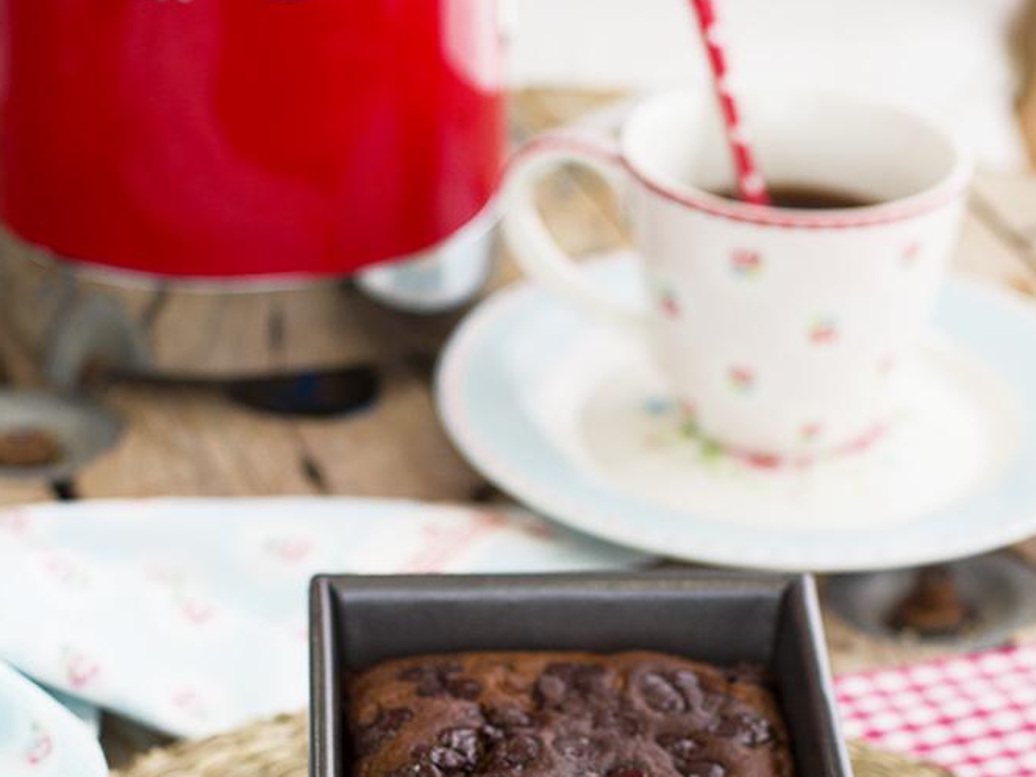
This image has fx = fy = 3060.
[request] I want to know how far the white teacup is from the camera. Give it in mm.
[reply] 759 millimetres
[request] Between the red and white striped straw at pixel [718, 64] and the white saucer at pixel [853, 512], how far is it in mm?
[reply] 119 millimetres
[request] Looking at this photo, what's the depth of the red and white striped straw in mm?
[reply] 778 millimetres
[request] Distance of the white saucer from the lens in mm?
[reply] 791 millimetres
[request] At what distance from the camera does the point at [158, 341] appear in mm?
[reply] 817 millimetres
